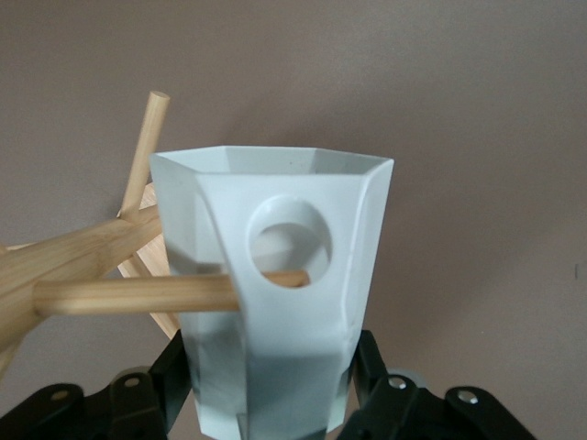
The cup @ [294, 366] or pixel [495, 166], farther from camera?
pixel [495, 166]

please estimate depth for pixel [475, 205]
40.7 cm

Work out how far pixel [192, 265] is from the camera's viewpoint.
12.3 cm

Which of pixel [337, 46] and pixel [518, 196] is the camera farther from?
pixel [518, 196]

